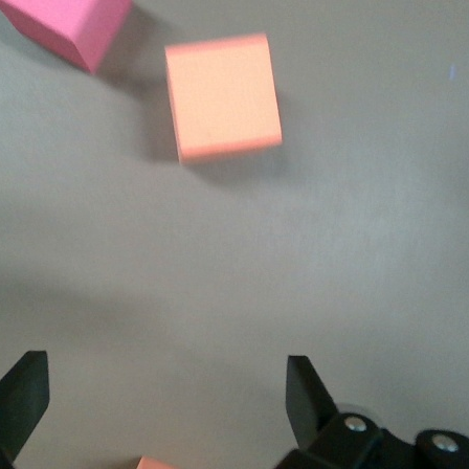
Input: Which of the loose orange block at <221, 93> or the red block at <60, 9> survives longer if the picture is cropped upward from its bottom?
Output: the red block
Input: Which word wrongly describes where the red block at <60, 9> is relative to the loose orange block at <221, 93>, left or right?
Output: right
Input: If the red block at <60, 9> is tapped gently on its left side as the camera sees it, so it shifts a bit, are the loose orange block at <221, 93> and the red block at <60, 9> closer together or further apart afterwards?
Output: closer together
